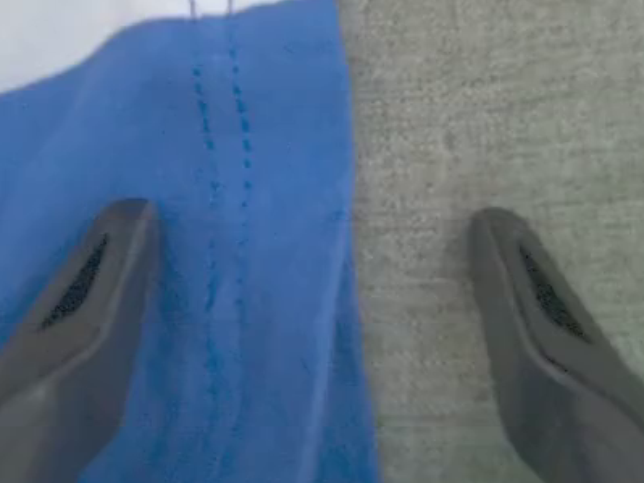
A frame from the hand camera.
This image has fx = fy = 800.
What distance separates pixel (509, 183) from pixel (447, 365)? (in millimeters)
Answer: Straight line: 23 millimeters.
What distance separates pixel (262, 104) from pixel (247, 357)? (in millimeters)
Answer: Straight line: 32 millimeters.
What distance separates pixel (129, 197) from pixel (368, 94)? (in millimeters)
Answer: Straight line: 35 millimeters.
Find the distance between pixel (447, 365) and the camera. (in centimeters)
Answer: I'd say 9.9 centimeters.
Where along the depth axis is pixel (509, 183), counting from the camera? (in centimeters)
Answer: Depth: 10.0 centimeters.
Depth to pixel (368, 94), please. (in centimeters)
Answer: Roughly 10.6 centimeters.
